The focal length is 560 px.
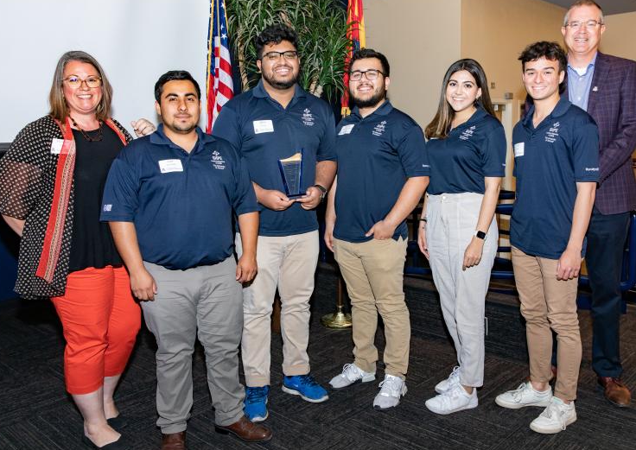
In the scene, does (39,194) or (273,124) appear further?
(273,124)

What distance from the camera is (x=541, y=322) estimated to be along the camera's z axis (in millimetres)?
2655

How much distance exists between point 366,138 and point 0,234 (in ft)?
11.0

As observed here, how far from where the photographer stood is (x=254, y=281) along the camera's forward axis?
2.71 meters

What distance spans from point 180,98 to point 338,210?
3.26 ft

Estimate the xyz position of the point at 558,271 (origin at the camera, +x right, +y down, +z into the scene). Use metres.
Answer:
(1.03, 0.20, 2.40)

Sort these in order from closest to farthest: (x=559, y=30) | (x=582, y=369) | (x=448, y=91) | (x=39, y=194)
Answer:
(x=39, y=194), (x=448, y=91), (x=582, y=369), (x=559, y=30)

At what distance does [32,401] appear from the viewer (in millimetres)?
3048

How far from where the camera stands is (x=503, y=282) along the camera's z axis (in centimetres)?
588

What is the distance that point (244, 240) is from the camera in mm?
2446

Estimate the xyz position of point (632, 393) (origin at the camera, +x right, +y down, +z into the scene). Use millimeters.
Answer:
(1624, 869, 2889)

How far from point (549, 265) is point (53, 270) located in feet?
6.76

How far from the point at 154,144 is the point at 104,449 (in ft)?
4.43

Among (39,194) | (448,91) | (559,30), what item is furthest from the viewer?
(559,30)

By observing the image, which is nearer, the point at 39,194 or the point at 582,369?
the point at 39,194

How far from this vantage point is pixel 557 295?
2.46 meters

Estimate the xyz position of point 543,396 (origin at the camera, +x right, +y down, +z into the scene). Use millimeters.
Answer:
(1109, 844, 2749)

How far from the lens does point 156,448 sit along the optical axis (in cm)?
250

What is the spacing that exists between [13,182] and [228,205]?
814mm

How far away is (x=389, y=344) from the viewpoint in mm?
2863

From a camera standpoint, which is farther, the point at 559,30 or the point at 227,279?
the point at 559,30

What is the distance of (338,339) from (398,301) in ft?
3.74

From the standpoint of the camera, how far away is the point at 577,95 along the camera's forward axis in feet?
8.91
